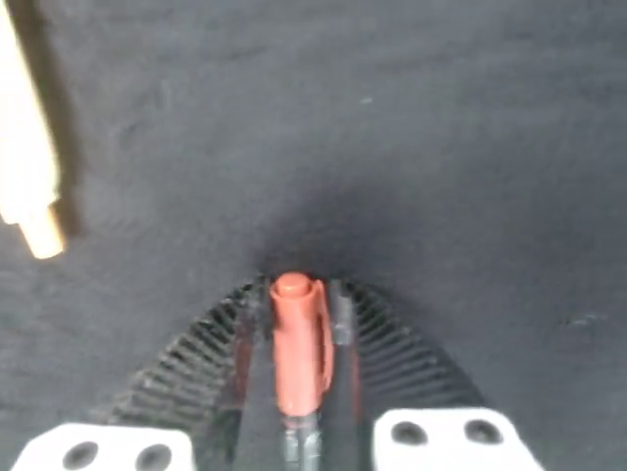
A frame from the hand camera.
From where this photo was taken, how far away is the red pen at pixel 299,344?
0.120 m
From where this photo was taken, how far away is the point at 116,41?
0.099 m
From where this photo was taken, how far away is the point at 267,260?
0.121 m
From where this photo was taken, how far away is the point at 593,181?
0.108 m
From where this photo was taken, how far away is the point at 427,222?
0.114 m
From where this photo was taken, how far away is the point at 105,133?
0.108 m
